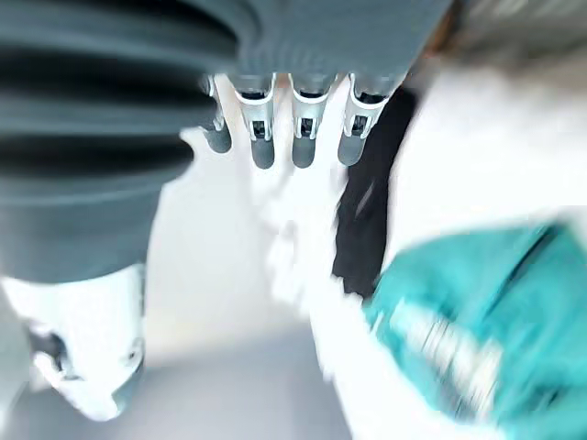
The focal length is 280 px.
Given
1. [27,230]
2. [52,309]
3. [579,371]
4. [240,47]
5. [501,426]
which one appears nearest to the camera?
[240,47]

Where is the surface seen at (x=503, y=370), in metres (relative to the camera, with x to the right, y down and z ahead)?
(0.209, 0.136, 0.265)

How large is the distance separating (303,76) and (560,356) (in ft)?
0.978

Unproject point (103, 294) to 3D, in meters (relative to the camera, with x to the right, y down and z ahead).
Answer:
(-0.099, 0.035, 0.151)

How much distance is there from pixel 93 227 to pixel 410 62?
127mm

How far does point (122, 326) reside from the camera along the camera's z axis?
17.8cm

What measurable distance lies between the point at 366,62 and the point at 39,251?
0.456ft

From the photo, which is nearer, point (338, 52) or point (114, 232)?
point (338, 52)

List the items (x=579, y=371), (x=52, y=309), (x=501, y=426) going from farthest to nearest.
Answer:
(x=501, y=426)
(x=579, y=371)
(x=52, y=309)

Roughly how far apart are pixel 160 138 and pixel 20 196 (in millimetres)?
34

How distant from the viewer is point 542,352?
236 mm

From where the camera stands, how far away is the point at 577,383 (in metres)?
0.218

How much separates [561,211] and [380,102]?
23.8 cm

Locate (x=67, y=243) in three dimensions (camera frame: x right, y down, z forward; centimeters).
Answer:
(-9.0, 0.6, 11.5)

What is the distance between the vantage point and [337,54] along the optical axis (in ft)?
0.228

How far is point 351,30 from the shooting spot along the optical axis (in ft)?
0.207

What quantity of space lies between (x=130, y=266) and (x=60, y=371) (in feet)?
0.364

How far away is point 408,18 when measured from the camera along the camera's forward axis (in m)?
0.062

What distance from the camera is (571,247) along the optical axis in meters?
0.227

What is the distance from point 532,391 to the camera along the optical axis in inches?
9.68

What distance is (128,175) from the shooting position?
0.070 meters

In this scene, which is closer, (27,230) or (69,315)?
(27,230)

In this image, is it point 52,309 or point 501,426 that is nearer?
point 52,309
